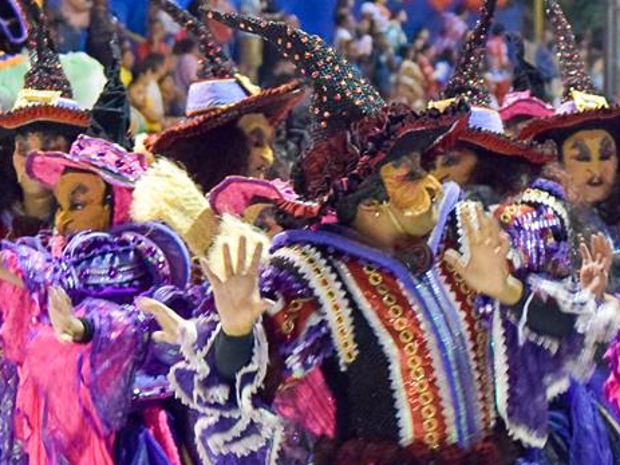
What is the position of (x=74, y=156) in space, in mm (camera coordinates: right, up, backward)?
(-736, 238, -6743)

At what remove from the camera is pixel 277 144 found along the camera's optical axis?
30.9 feet

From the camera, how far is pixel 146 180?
6406 millimetres

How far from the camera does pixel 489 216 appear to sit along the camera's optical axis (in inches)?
202

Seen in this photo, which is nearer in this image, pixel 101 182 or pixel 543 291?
pixel 543 291

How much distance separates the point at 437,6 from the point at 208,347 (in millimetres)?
29848

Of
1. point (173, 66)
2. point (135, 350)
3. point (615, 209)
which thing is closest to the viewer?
point (135, 350)

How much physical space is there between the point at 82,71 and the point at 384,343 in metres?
7.12

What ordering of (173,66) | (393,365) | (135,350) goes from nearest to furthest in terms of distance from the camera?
(393,365) → (135,350) → (173,66)

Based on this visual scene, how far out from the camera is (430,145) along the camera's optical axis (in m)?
5.20

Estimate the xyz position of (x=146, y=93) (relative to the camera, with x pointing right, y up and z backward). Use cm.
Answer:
(-130, 111, -1721)

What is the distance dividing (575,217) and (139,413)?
1675 millimetres

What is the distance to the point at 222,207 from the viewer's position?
7.12 metres

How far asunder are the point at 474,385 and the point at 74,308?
1672 mm

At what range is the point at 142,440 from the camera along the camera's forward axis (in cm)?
677

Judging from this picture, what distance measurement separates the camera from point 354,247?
524 centimetres

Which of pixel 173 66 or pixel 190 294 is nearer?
pixel 190 294

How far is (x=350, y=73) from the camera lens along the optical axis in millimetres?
5260

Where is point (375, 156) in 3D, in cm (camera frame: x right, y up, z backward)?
(16, 18, -512)

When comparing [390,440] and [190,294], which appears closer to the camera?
[390,440]

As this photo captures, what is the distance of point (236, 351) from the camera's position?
5.21 m

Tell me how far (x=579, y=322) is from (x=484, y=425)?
0.35 meters

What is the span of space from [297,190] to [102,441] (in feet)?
4.97
